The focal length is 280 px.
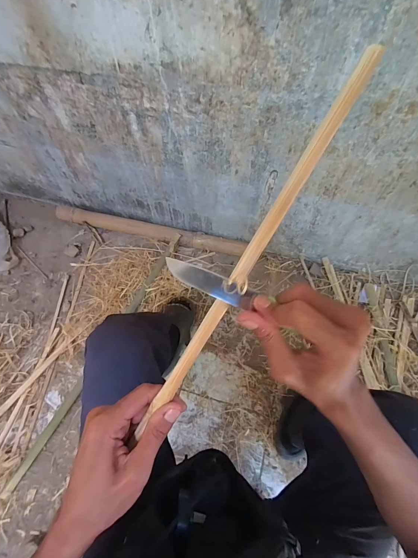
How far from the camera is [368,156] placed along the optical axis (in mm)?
718

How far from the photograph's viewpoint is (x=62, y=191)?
50.02 inches

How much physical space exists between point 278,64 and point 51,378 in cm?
111.4

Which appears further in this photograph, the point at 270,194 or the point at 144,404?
the point at 270,194

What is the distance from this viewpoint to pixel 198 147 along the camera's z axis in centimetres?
85.1

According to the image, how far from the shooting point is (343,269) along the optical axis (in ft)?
3.713

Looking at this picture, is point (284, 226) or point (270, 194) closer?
point (270, 194)

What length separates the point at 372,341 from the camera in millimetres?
955

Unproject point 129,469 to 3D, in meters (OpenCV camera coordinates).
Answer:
(-0.068, 0.164, 0.242)

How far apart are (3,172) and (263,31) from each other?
4.122 feet

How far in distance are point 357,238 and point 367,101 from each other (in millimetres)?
476

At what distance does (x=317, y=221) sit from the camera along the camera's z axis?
0.968 metres

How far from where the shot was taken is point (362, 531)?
0.367m

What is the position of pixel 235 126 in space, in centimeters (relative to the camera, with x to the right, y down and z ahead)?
(7.1, -40.2, 76.0)

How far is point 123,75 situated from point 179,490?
89.2 centimetres

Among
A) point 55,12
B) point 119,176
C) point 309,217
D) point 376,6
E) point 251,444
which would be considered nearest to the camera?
point 376,6

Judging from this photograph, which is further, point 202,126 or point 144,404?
point 202,126

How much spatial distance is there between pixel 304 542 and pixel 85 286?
101.8 centimetres

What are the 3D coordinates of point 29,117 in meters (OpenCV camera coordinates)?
(-0.589, -0.527, 0.957)

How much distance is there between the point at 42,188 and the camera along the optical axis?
1.314 m

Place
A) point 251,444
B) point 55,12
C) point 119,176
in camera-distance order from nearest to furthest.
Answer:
point 55,12 → point 251,444 → point 119,176

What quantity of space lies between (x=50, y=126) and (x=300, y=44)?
0.807 metres

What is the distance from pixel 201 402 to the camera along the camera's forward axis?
0.924 metres
